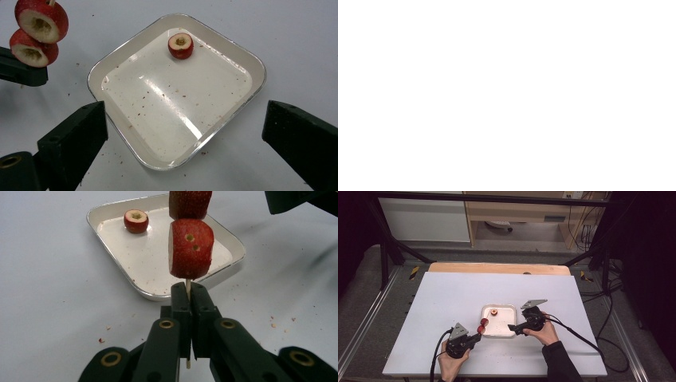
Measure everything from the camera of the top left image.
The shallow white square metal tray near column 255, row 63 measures 15.2 centimeters across.
